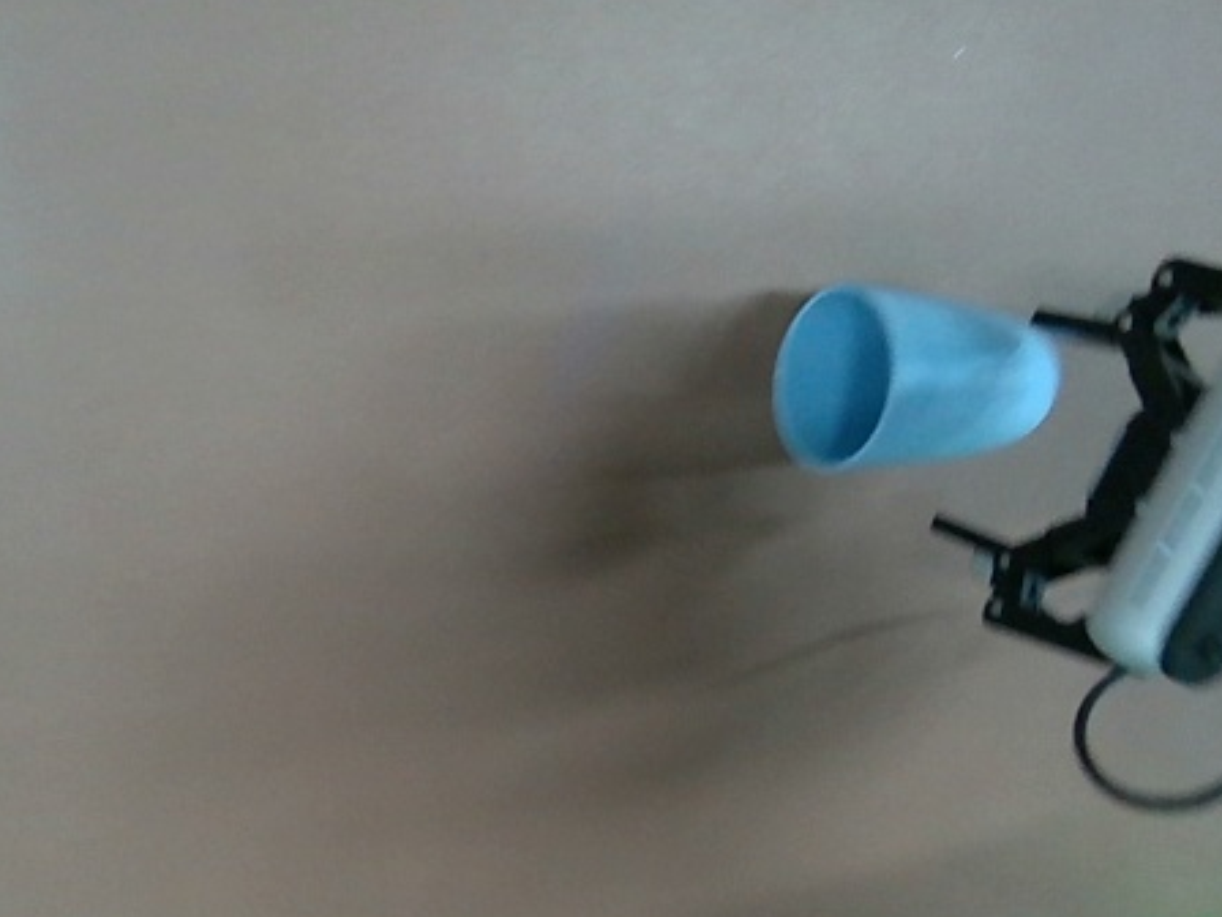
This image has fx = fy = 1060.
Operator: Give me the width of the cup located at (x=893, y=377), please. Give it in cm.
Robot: 6.7 cm
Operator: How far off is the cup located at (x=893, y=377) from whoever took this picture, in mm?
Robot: 410 mm
